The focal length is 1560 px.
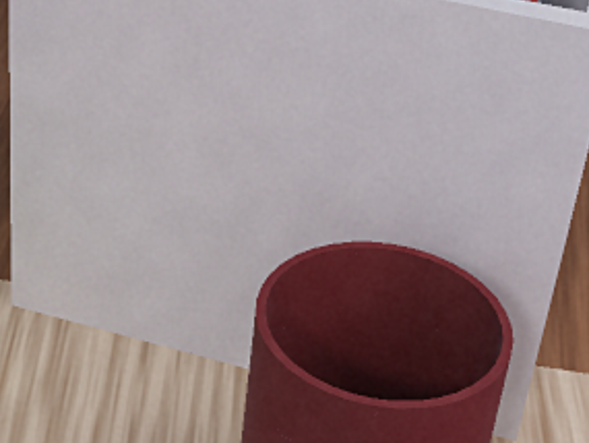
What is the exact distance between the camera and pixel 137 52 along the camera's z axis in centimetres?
53.1

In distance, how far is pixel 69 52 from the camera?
0.539 metres

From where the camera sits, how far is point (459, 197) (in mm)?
530

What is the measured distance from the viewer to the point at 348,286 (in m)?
0.515
